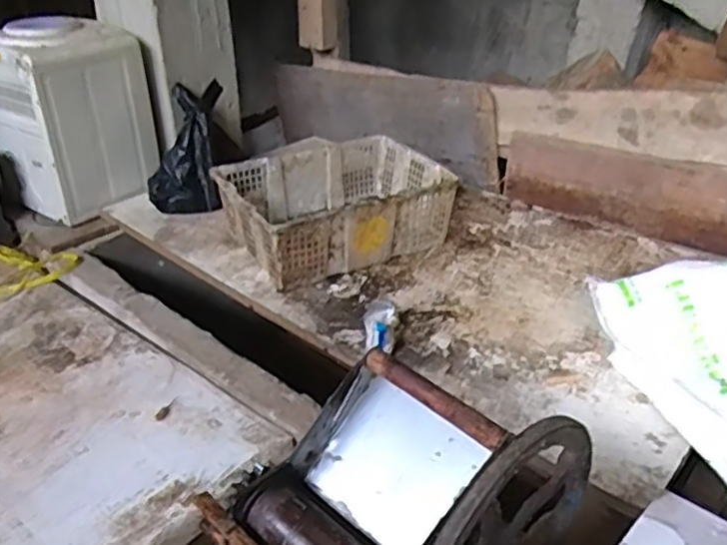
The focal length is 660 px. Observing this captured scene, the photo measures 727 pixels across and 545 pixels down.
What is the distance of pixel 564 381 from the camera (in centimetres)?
111.0

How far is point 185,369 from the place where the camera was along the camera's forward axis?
1200 mm

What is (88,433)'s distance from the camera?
1.056 meters

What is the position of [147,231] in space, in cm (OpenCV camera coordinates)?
(-51.3, -9.8, 155.8)

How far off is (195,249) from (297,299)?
13.06 inches

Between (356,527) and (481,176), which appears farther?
(481,176)

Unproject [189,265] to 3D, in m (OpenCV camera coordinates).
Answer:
(-0.374, -0.016, 1.410)

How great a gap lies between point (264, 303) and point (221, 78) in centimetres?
83.1

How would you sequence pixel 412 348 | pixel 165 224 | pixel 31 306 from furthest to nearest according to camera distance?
pixel 165 224 > pixel 31 306 > pixel 412 348

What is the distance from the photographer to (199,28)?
1724 mm

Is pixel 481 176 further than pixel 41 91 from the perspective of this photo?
Yes

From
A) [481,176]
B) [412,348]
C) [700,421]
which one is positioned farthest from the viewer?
[481,176]

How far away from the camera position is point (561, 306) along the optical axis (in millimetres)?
1300

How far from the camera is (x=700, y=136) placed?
1.441m

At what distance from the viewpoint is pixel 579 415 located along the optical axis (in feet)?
3.396

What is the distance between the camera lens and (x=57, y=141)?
1522 mm

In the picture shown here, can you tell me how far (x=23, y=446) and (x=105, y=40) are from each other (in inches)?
39.93

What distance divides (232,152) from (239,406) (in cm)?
78.5

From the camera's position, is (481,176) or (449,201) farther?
(481,176)

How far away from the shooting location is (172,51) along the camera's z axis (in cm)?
169.5

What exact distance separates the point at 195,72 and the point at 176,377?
94.6 cm

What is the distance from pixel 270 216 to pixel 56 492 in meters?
0.837

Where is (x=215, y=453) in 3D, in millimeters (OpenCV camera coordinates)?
(-229, 279, 1013)
